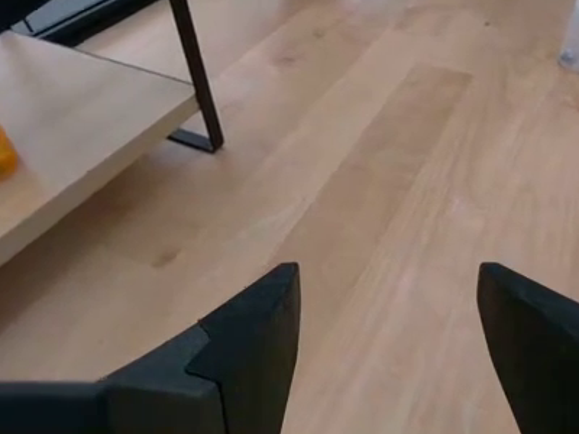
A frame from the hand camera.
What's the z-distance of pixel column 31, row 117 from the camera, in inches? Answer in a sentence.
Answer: The distance from the camera to pixel column 31, row 117 is 11.2 inches.
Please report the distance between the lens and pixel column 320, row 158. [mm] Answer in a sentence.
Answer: The camera is separated from pixel column 320, row 158 by 299 millimetres.
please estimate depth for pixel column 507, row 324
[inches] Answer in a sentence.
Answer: The camera sees pixel column 507, row 324 at a depth of 3.3 inches.
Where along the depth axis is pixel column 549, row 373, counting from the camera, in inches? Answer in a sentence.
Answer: The depth of pixel column 549, row 373 is 2.8 inches.
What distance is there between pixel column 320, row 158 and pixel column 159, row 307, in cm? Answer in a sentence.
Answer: The distance of pixel column 320, row 158 from pixel column 159, row 307 is about 13.2 centimetres.
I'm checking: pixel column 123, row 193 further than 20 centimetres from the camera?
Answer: Yes
